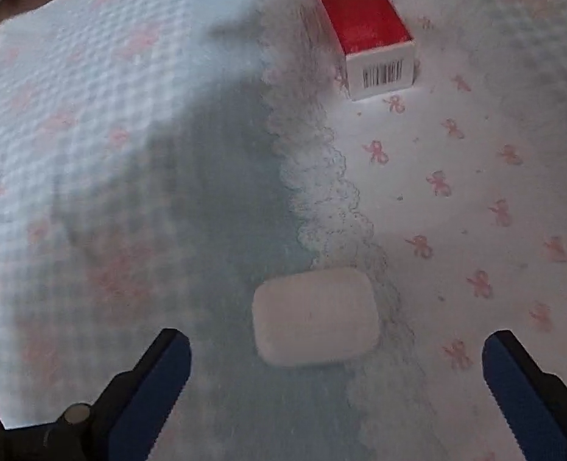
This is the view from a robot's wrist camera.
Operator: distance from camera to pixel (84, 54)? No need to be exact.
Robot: It's roughly 32 centimeters from the lens.
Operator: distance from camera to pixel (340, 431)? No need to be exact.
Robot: It's roughly 16 centimeters from the lens.
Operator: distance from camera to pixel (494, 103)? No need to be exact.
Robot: It's roughly 19 centimeters from the lens.
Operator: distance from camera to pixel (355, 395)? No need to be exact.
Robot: It's roughly 16 centimeters from the lens.
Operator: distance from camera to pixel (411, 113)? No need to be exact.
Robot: It's roughly 21 centimeters from the lens.
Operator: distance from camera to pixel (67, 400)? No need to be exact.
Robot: It's roughly 19 centimeters from the lens.
